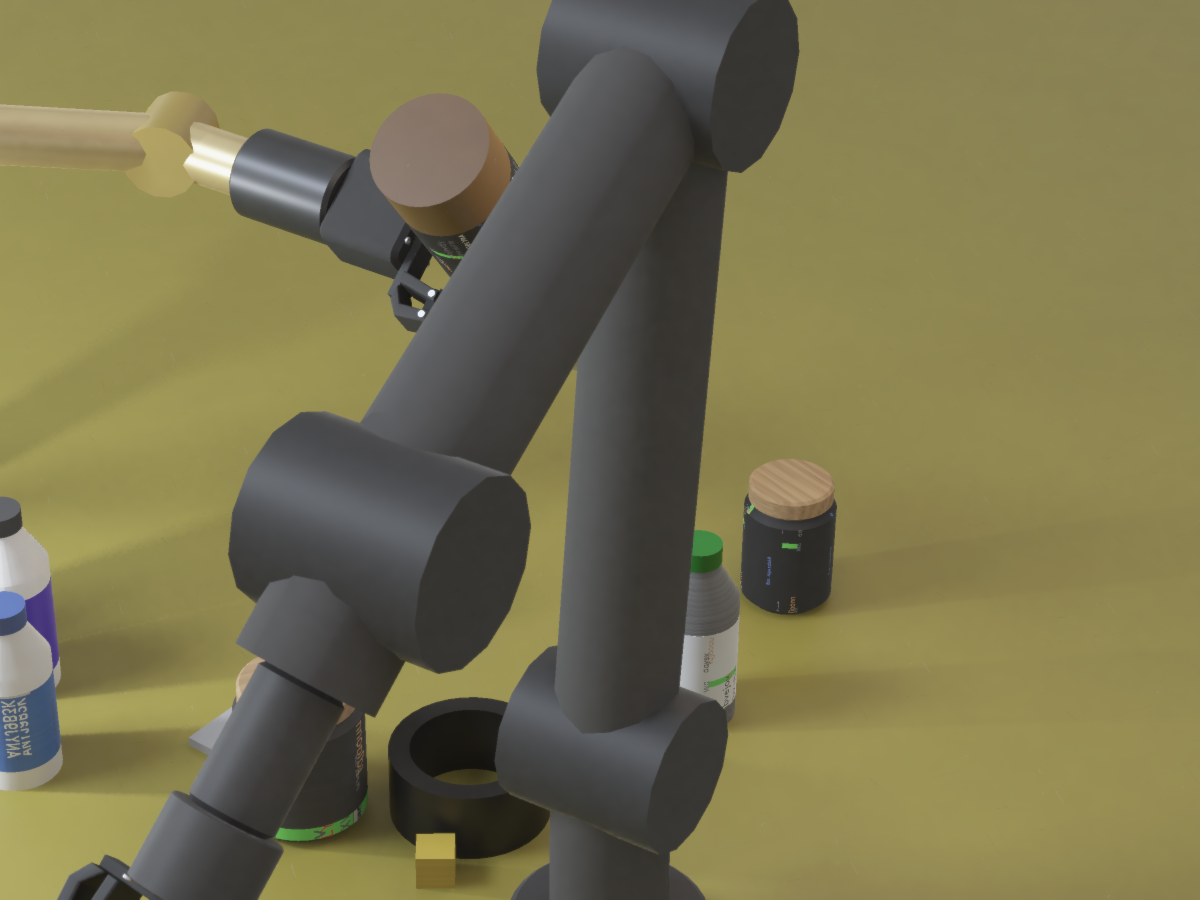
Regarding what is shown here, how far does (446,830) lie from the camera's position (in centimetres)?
177.6

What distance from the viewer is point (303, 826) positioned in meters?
1.784

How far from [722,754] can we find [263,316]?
84.1cm

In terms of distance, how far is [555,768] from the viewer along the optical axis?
159.8cm

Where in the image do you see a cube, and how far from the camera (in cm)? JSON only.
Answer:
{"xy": [435, 861], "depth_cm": 175.1}

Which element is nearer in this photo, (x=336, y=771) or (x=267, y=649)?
(x=267, y=649)

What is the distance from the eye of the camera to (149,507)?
211.5 centimetres

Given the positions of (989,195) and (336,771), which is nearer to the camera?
(336,771)

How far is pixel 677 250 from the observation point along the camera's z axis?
1.454 m

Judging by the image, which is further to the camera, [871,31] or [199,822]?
[871,31]

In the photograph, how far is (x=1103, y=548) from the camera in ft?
6.849

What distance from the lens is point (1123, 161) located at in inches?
103.12

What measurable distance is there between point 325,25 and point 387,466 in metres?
1.671

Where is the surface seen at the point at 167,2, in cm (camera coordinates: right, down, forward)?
(-43.4, -44.9, 289.1)

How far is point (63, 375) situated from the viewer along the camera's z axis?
7.456 feet

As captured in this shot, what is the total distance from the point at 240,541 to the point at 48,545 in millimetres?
849

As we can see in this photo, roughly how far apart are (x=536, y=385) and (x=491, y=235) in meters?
0.082

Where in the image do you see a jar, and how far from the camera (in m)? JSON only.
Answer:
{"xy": [788, 537], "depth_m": 1.970}

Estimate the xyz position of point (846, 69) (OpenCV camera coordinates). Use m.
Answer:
(0.238, -0.367, 2.779)
